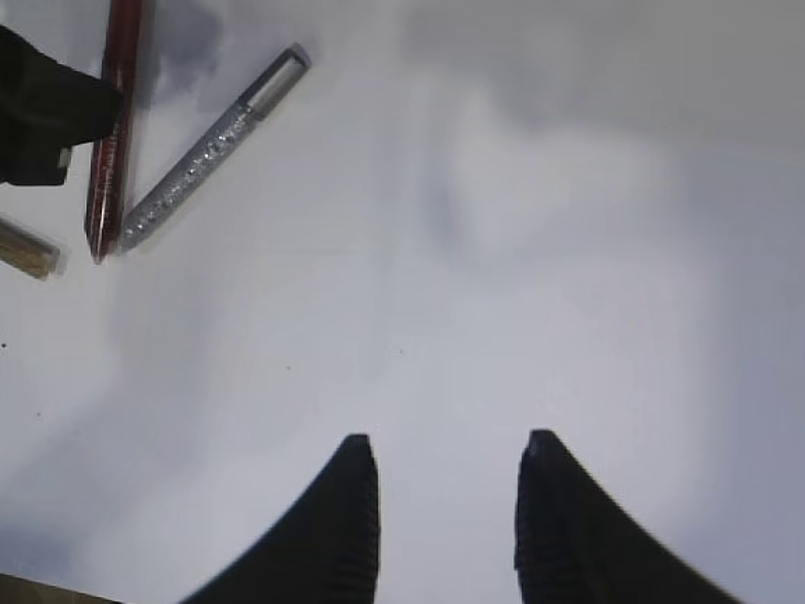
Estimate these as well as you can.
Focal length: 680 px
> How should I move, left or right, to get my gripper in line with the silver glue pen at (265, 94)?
left
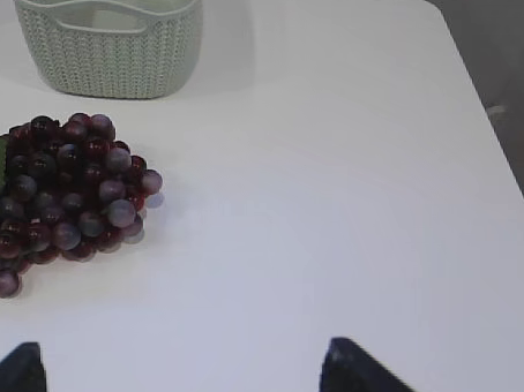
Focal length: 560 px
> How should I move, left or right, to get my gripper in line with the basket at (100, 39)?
left
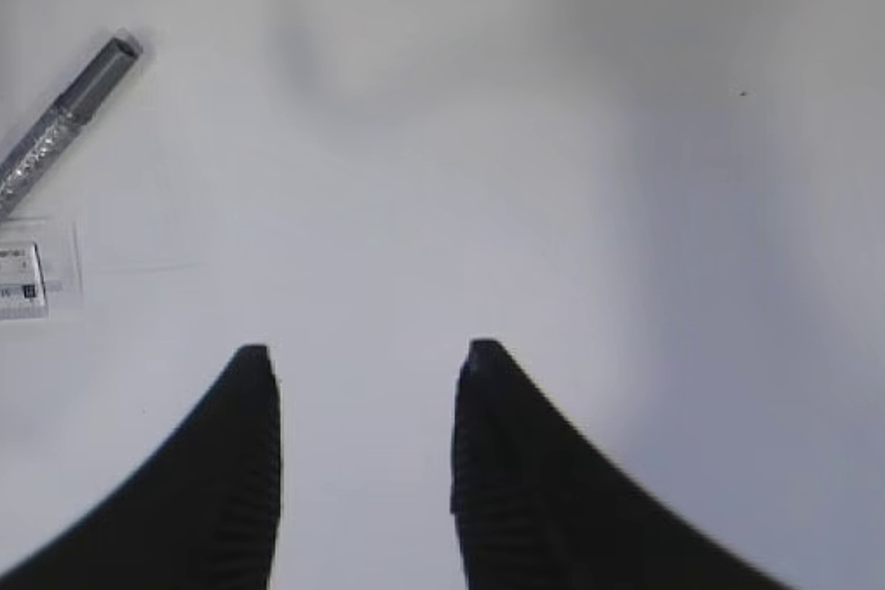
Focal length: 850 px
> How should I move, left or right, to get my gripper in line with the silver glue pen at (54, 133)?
left
